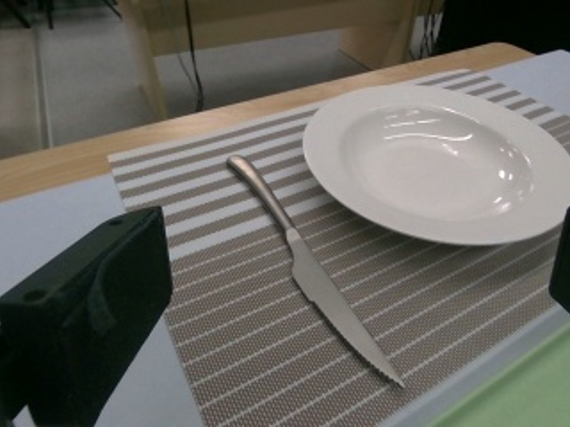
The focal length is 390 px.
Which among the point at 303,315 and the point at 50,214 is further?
the point at 50,214

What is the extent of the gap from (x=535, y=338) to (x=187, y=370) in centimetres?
19.9

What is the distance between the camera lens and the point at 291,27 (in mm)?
1546

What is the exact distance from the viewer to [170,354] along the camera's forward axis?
0.219 m

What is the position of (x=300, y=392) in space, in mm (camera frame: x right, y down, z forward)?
(8, 93, 201)

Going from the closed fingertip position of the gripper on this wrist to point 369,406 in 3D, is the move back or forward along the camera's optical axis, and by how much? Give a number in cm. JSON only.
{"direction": "forward", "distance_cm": 8.3}

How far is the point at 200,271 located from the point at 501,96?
0.400 metres

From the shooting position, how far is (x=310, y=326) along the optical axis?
22.8 centimetres

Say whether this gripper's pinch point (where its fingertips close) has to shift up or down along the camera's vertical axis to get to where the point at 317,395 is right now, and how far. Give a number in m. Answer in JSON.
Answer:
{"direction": "down", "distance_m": 0.093}

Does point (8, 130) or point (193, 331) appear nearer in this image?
point (193, 331)

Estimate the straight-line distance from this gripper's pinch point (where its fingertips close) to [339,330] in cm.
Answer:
13.0

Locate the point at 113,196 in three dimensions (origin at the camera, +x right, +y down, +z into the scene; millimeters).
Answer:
(-135, -13, 317)

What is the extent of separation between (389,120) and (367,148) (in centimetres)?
4.3

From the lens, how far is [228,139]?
1.230 ft

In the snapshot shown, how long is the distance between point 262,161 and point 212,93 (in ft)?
6.028

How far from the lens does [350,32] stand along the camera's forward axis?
2.286 metres

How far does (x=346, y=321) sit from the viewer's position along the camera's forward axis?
22.6 centimetres

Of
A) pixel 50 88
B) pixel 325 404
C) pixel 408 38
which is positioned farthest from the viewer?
pixel 50 88

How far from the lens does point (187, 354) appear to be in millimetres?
219

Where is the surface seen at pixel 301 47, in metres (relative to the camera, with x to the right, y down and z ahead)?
(0.114, -1.071, 2.481)

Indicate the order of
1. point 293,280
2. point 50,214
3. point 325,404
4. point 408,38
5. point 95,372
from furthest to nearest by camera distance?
point 408,38 → point 50,214 → point 293,280 → point 325,404 → point 95,372

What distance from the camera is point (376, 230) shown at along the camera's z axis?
28.3 centimetres

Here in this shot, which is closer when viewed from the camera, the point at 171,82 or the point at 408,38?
the point at 408,38

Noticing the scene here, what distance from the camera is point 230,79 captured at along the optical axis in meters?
2.166

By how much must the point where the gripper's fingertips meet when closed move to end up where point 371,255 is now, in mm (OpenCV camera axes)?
(41, 27, 156)

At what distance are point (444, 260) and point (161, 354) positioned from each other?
18.9cm

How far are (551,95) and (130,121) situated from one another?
5.575ft
